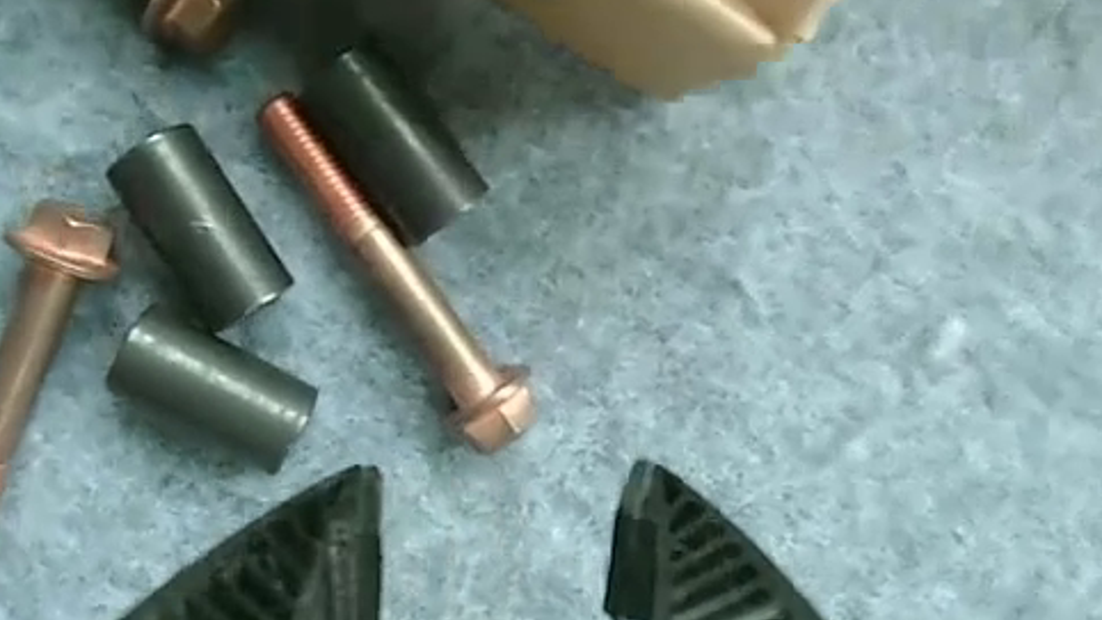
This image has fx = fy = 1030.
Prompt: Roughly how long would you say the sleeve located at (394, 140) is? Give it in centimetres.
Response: Roughly 3.4 cm.

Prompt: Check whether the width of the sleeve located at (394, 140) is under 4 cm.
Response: Yes.

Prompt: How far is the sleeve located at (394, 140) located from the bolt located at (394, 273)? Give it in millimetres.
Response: Roughly 24 mm.

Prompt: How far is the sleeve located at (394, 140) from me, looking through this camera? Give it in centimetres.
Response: Roughly 18.0 cm.

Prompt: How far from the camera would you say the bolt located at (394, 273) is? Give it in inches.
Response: Roughly 7.4 in.

